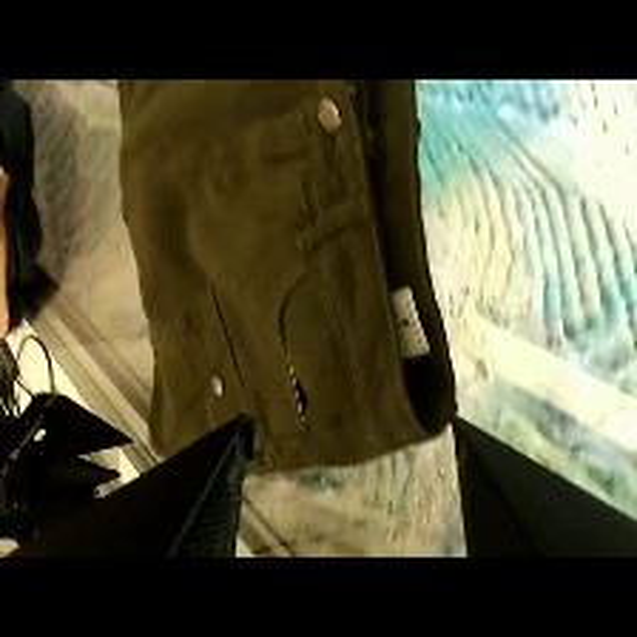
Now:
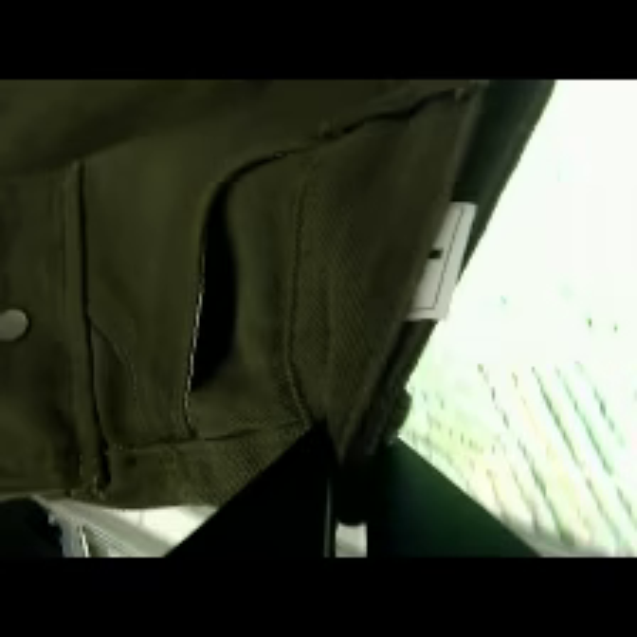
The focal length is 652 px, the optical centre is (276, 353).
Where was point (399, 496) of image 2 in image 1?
on the gripper
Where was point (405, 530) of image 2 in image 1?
on the gripper
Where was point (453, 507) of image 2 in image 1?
on the gripper
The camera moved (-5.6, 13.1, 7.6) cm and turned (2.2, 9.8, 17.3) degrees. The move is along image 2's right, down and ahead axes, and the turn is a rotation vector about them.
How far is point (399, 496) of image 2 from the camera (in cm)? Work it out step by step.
Match in image 1: it moves with the camera, so can't triangulate
Depth ≈ 12.1 cm
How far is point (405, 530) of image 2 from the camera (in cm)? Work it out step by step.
Match in image 1: it moves with the camera, so can't triangulate
Depth ≈ 11.1 cm
